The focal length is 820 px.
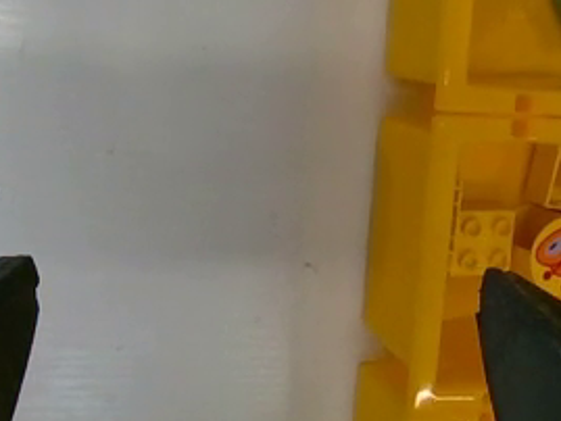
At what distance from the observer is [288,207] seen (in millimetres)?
376

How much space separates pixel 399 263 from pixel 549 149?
10.3 centimetres

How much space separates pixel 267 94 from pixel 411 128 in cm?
6.5

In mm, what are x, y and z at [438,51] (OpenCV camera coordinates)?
(59, -59, 301)

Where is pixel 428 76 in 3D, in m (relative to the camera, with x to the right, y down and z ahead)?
(0.059, -0.053, 0.323)

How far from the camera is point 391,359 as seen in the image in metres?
0.40

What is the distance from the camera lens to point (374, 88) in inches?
14.75

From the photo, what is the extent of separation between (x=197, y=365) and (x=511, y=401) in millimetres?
268

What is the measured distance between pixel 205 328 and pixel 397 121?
0.13 metres

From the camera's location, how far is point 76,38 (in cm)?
33.4

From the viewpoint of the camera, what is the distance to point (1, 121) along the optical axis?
13.12 inches

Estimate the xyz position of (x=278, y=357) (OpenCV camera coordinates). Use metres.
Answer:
(-0.001, 0.070, 0.391)

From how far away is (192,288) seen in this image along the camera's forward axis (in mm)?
372

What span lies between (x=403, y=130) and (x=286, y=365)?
12.6 cm

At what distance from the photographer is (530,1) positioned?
38.3cm

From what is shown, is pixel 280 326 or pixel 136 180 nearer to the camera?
pixel 136 180

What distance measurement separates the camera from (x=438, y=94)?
301 mm

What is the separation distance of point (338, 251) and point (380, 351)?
57 millimetres

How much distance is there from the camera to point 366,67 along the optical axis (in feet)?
1.22
